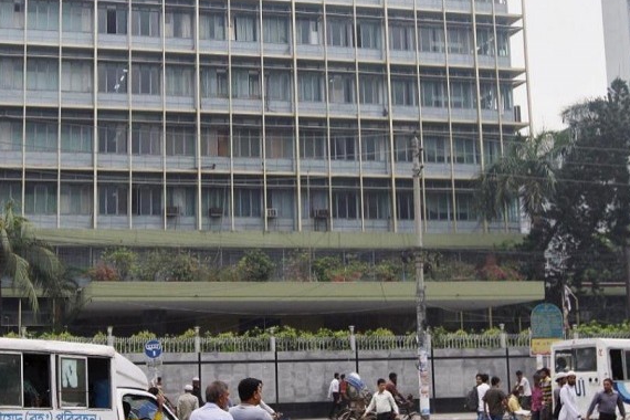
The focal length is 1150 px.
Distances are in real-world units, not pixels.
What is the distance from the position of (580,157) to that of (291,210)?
1525 centimetres

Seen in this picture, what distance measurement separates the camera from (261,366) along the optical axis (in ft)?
119

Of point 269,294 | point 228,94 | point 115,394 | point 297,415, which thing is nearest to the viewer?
point 115,394

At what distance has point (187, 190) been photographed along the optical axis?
195 ft

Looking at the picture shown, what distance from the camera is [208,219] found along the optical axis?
59.4 metres

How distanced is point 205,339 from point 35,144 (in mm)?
24630

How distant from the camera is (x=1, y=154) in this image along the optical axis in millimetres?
56551

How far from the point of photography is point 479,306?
2220 inches

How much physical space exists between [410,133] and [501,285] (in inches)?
471

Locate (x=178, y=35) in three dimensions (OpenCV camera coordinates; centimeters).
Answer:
(-715, -913, 6005)

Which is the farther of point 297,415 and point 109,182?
point 109,182

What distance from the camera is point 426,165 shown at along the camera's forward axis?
6246cm

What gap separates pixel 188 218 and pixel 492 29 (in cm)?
2061

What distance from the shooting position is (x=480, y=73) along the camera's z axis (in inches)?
2547

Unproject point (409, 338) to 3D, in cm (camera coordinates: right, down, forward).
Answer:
(313, 428, 3879)

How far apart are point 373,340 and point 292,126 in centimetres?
2510

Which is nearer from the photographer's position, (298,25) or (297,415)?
(297,415)

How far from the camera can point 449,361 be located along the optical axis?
3819 cm

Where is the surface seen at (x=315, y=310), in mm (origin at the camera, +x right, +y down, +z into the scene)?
(17, 4703, 54592)

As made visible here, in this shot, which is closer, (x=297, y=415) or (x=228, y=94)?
(x=297, y=415)

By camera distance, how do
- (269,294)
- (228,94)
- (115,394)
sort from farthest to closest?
(228,94) → (269,294) → (115,394)

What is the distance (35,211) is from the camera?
186ft

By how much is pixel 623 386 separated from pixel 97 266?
98.4ft
